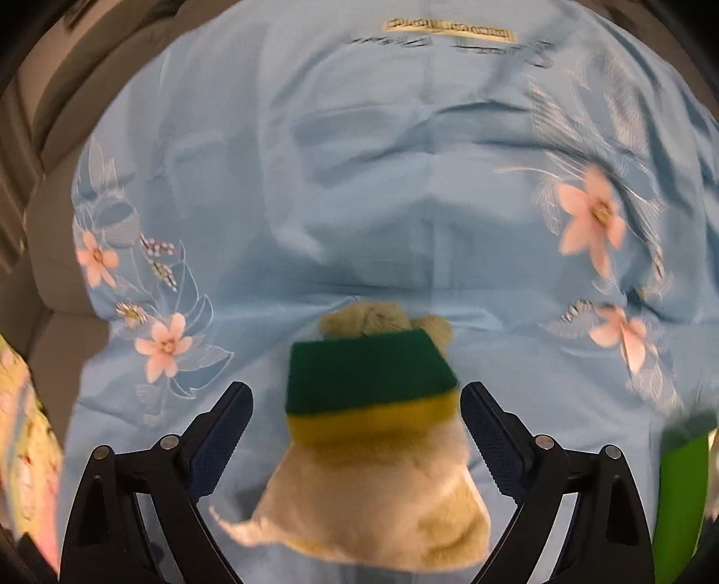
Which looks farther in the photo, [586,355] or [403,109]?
[586,355]

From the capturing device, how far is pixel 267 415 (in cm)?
22.4

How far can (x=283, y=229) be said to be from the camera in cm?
22.1

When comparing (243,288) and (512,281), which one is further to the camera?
(243,288)

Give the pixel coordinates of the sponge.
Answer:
(369, 387)

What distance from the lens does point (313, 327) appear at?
27.6cm

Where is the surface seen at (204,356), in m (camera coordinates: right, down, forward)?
(-0.177, 0.057, 0.285)

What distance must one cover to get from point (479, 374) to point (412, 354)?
10.3 centimetres

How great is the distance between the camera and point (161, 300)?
12.50 inches

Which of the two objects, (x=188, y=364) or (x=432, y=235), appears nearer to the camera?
(x=432, y=235)

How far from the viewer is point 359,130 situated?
0.169m

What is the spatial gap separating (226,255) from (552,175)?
0.297 meters

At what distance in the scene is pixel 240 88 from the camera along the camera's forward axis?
0.520 ft

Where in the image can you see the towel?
(373, 503)

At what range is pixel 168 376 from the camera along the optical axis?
0.279m

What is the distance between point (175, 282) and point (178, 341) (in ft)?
0.264

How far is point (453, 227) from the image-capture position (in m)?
0.198

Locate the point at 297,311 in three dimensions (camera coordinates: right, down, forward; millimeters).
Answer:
(-62, 5, 287)

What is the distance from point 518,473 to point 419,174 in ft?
0.613
